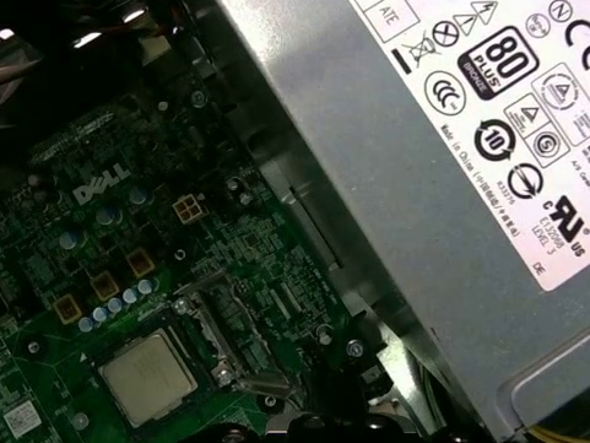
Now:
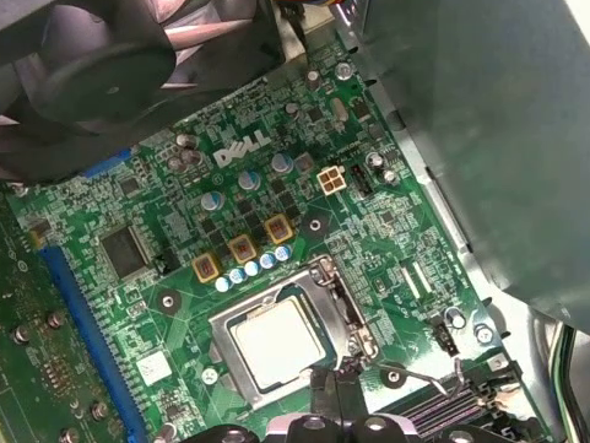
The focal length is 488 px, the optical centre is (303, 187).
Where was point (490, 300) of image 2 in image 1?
[363, 313]
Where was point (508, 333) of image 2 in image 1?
[384, 344]
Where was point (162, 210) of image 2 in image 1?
[23, 253]
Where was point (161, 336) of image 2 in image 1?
[28, 385]
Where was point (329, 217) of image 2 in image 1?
[194, 246]
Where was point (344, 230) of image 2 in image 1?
[209, 257]
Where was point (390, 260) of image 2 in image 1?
[258, 283]
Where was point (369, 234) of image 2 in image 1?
[235, 259]
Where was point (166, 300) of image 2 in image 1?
[31, 346]
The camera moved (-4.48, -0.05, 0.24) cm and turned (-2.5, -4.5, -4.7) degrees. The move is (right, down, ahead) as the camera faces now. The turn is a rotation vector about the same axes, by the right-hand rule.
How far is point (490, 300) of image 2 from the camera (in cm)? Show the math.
Match in image 1: (363, 313)
Lens distortion: small
Corrected for the turn = (363, 313) rotated by (2.5, 4.5, 4.7) degrees = (392, 298)
Parallax in x = 392 − 490 = -98 px
Pixels from centre = 392 − 303 = 89 px
Depth = (focal length × move right − pixels from centre × move ahead) ÷ parallax = (488 × (-4.48) − 89 × 0.24) ÷ (-98) = (-2186.24 − 21.36) ÷ (-98) = -2207.6 ÷ (-98) = 22.5 cm
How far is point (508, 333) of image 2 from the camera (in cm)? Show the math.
Match in image 1: (384, 344)
Lens distortion: small
Corrected for the turn = (384, 344) rotated by (2.5, 4.5, 4.7) degrees = (410, 331)
Parallax in x = 410 − 508 = -98 px
Pixels from centre = 410 − 303 = 107 px
Depth = (focal length × move right − pixels from centre × move ahead) ÷ parallax = (488 × (-4.48) − 107 × 0.24) ÷ (-98) = (-2186.24 − 25.68) ÷ (-98) = -2211.92 ÷ (-98) = 22.6 cm
